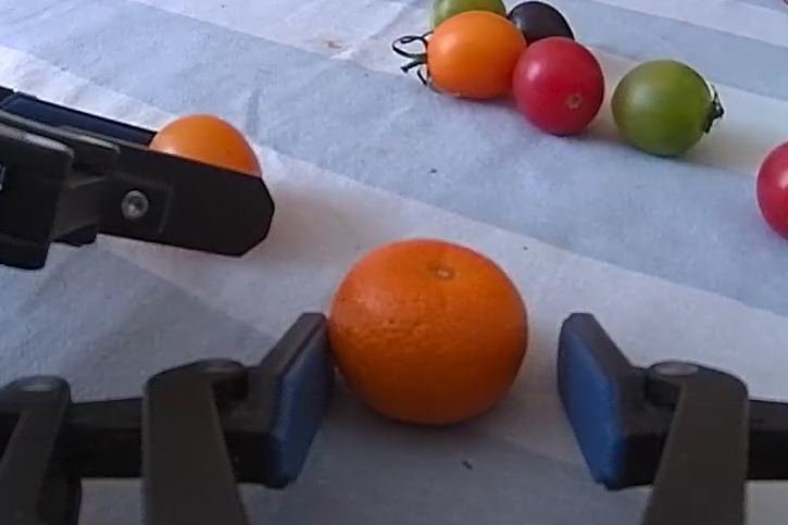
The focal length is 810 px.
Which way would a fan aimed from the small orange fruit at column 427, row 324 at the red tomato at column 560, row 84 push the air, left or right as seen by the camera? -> right
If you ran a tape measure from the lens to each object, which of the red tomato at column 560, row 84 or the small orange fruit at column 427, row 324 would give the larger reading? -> the red tomato
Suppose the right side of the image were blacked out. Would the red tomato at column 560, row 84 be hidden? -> yes
